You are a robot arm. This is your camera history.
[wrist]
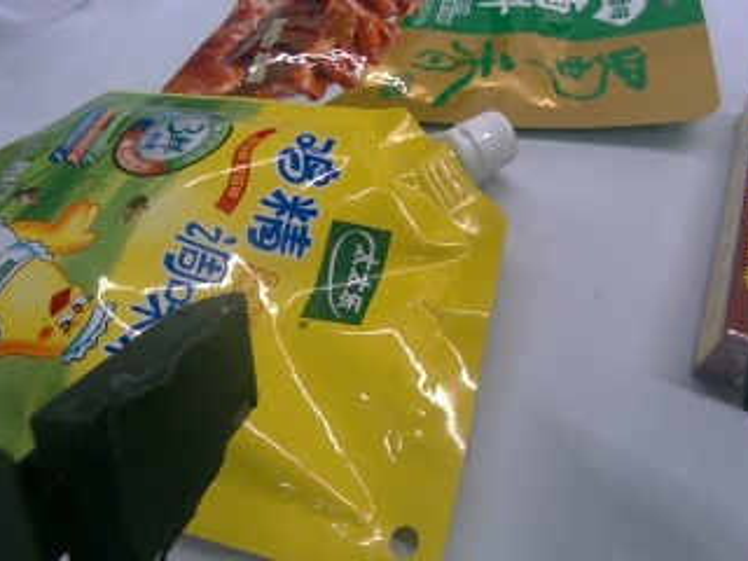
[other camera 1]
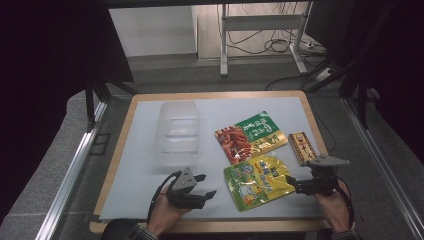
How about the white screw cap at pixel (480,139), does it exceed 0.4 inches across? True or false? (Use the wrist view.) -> true
